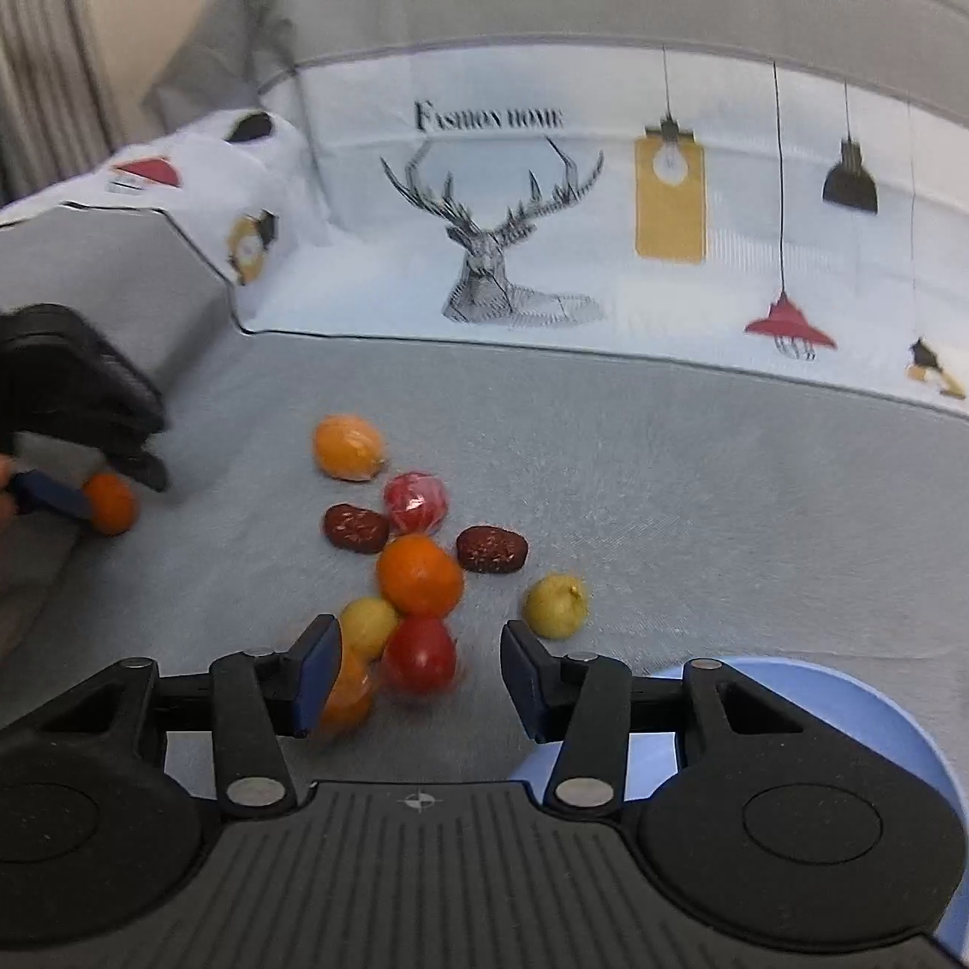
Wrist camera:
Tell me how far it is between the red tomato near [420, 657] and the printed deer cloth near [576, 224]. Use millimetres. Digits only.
378
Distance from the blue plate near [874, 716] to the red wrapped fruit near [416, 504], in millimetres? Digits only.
224
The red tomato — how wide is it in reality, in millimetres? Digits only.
28
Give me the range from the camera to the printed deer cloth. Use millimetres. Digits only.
413
